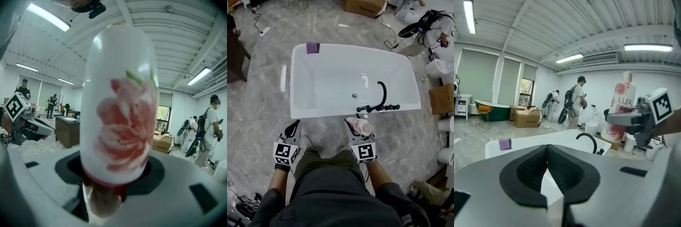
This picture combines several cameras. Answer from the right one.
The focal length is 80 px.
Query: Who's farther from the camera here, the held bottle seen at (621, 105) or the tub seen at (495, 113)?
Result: the tub
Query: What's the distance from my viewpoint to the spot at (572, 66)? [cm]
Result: roughly 353.2 centimetres
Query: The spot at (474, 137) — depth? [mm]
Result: roughly 1012 millimetres
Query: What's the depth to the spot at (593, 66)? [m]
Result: roughly 2.869 metres
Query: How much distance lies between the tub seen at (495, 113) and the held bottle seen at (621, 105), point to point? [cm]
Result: roughly 300.4 centimetres
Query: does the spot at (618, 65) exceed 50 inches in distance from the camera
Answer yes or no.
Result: yes
